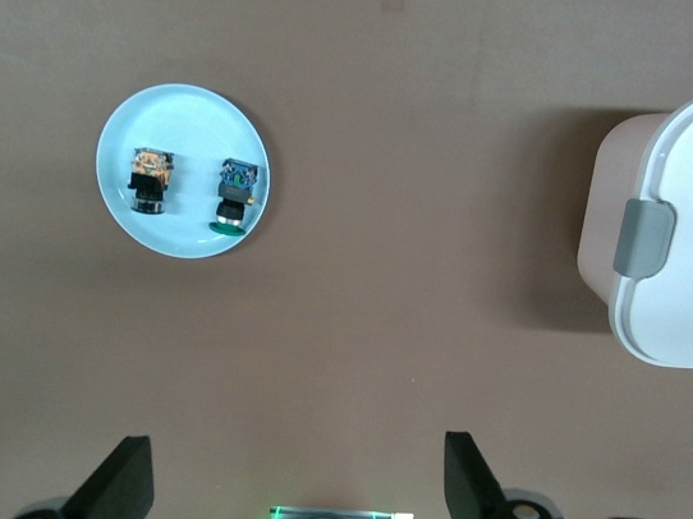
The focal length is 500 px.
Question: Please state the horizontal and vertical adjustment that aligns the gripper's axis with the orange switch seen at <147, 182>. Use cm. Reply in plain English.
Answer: To line the gripper up with the orange switch seen at <147, 182> in its own frame, it should move 18.3 centimeters to the left and 10.8 centimeters up.

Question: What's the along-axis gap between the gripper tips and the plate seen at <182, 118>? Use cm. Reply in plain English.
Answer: Along where the gripper points, the separation between its tips and the plate seen at <182, 118> is 37.4 centimeters.

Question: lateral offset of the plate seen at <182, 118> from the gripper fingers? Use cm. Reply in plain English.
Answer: The off-center distance of the plate seen at <182, 118> from the gripper centerline is 14.9 centimeters to the left.

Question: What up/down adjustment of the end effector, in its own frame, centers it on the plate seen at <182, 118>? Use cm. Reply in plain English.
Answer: For the arm to point straight at the plate seen at <182, 118>, its up/down shift in the end effector's frame is 17.6 centimeters up.

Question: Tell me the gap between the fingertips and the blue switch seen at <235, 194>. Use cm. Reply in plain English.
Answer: The blue switch seen at <235, 194> sits 38.6 centimeters from the gripper's fingertips.

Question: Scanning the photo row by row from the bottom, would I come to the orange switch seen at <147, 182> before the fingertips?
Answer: No.

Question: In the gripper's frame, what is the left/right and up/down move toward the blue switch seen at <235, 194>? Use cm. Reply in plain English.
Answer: In the gripper's frame, pointing the fingers straight at the blue switch seen at <235, 194> calls for a shift of 9.1 centimeters to the left and 9.5 centimeters up.

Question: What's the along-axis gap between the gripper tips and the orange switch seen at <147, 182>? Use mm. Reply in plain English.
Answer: Projected onto the approach axis, the distance from the fingertips to the orange switch seen at <147, 182> comes to 360 millimeters.

